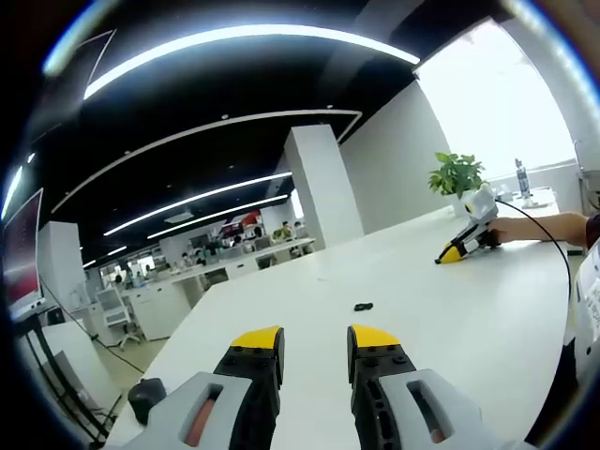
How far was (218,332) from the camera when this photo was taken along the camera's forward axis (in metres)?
0.339

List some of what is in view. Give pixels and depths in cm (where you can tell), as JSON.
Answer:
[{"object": "cable", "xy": [548, 234]}, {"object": "potted plant", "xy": [457, 175], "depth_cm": 81.2}, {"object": "wide white table", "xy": [449, 318], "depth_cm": 18.7}]

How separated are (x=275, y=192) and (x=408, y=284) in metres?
4.923

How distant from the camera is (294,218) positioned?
16.295 feet

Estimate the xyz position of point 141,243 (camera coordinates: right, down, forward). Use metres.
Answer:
(-4.579, 0.208, 4.008)

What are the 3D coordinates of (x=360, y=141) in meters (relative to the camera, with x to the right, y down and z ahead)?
(1.043, -1.900, 3.591)

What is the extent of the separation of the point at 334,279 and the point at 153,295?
2563 mm

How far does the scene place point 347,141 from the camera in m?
3.981

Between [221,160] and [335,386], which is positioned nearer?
[335,386]

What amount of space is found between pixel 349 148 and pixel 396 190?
1548 millimetres

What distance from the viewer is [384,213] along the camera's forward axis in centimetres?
352.9

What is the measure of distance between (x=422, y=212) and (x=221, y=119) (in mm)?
3373

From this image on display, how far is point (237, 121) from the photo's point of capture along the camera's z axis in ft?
8.296

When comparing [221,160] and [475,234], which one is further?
[221,160]

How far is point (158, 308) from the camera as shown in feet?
6.231

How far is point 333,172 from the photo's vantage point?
3.189 m

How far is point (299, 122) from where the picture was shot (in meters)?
3.148
